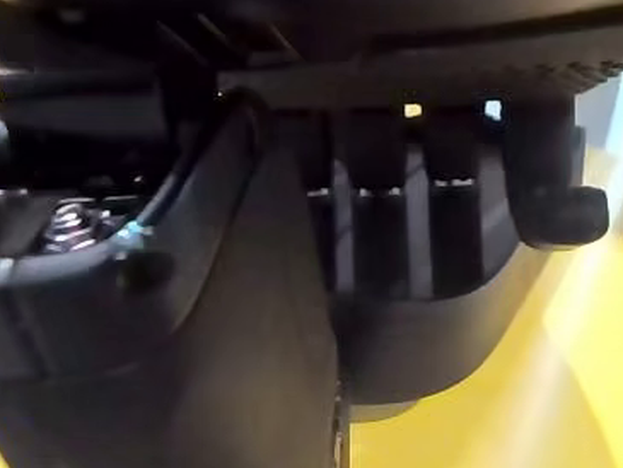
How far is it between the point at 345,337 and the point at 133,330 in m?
0.059

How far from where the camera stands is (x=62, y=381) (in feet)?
0.166

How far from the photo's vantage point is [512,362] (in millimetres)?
176

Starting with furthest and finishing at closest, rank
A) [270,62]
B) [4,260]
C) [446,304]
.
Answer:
[446,304] > [270,62] > [4,260]

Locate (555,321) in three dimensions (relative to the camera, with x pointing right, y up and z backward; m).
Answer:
(0.096, -0.035, -0.198)

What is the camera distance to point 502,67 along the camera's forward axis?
62mm

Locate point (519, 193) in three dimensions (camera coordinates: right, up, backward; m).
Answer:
(0.043, 0.008, -0.101)

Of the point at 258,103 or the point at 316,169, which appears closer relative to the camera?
the point at 258,103

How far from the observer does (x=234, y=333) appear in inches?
2.34

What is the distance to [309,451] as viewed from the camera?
7.6 centimetres

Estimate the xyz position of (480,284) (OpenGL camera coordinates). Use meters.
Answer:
(0.033, -0.010, -0.100)

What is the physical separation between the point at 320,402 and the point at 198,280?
3.3 centimetres

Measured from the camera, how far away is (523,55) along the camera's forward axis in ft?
0.192

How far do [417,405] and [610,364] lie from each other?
78 mm

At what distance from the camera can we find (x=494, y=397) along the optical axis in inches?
6.42

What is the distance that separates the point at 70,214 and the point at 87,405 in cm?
1.8

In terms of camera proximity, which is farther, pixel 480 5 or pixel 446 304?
pixel 446 304

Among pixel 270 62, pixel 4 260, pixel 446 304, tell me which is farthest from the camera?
pixel 446 304

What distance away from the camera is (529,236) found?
0.333 feet

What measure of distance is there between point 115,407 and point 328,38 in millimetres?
44

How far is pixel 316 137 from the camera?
0.104 meters

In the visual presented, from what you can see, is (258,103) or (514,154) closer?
(258,103)
